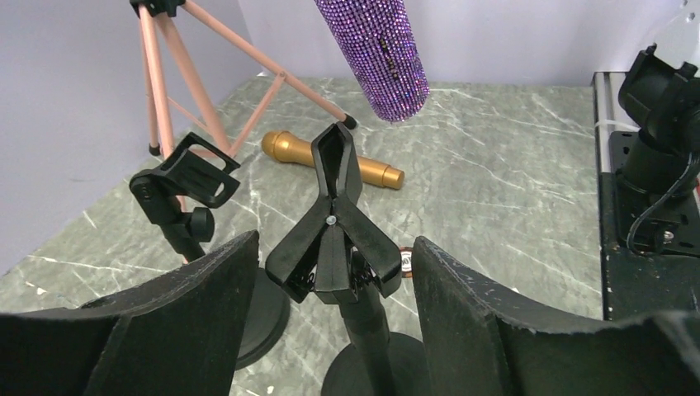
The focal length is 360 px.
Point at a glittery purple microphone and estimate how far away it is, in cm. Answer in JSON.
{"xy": [368, 22], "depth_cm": 16.9}
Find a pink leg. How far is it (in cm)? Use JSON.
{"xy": [168, 30], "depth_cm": 40.8}
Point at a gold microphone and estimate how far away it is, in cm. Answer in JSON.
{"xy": [285, 148], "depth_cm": 53.6}
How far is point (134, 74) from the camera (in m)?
0.612
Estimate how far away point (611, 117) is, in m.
0.506
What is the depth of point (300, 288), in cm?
13.9
